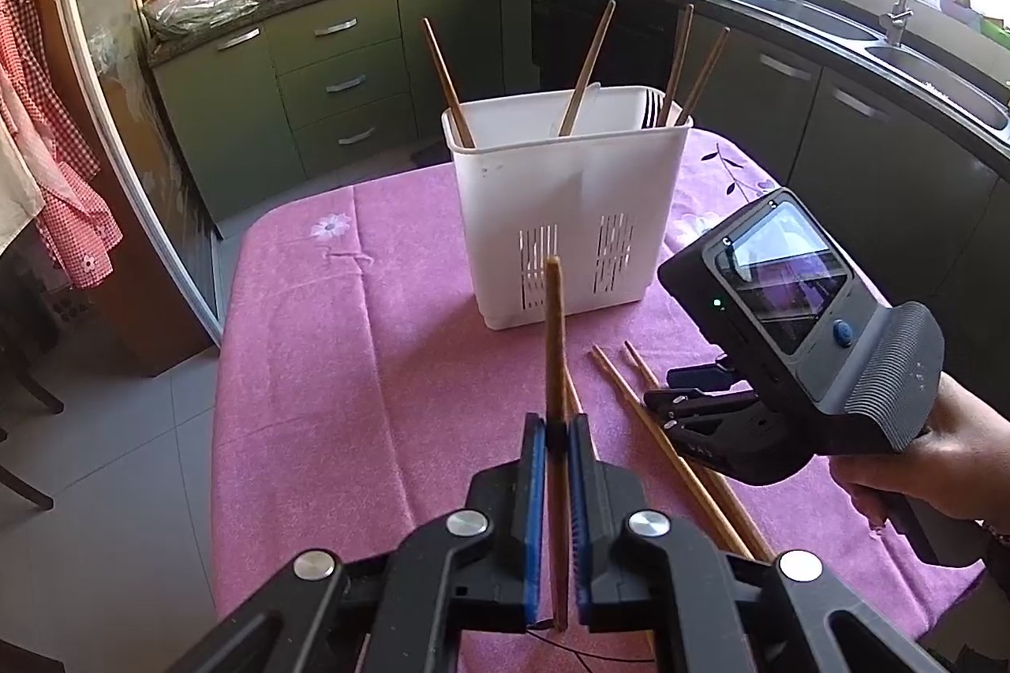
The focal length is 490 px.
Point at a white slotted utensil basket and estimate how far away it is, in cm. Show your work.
Position in the image: (566, 213)
Edge pixels: (462, 218), (677, 173)
Size in the image = √((677 - 462)² + (218 - 173)²) = 220 px
Physical size ≈ 13.6 cm
Depth = focal length · physical size / size in the image = 490 · 13.6 / 220 = 30.3 cm
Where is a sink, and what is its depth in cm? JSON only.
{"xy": [928, 71], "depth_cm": 82.7}
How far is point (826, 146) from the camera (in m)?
0.834
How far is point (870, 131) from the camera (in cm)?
72.9
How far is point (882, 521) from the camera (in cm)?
19.1
